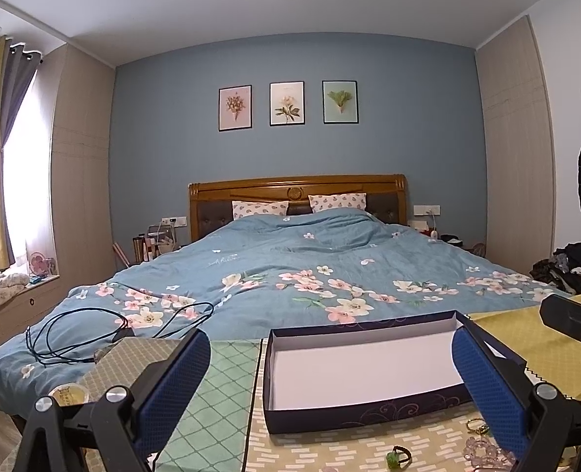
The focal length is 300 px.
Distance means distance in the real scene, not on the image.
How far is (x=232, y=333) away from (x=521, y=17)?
2.847m

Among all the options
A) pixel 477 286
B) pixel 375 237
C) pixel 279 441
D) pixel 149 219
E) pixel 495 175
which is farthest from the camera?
pixel 149 219

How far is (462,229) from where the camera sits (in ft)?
8.086

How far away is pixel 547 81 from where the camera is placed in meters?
1.344

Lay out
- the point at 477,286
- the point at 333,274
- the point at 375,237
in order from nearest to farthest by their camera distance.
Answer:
the point at 477,286
the point at 333,274
the point at 375,237

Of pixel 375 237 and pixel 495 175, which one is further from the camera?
pixel 495 175

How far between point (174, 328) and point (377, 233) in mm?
1513

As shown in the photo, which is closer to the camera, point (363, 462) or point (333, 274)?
point (363, 462)

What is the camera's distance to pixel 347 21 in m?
2.110

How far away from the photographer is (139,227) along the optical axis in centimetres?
264.1

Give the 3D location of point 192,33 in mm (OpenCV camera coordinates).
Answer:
(-934, -1789, 2149)

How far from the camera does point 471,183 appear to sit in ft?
7.882

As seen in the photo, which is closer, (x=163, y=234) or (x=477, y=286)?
(x=477, y=286)

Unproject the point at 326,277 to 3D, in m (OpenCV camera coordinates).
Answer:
(0.120, 0.140, 1.014)

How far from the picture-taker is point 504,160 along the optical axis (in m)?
2.057

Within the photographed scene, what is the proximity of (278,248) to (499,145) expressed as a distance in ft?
7.149

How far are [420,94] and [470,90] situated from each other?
565 millimetres

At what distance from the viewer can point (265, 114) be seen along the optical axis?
244.9cm

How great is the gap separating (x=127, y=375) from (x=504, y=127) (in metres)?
2.867

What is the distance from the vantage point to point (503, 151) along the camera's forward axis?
2056 millimetres

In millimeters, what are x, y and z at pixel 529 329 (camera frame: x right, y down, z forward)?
(387, 155, 364)

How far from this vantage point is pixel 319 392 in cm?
31.4

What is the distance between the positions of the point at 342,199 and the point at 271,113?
0.980 metres
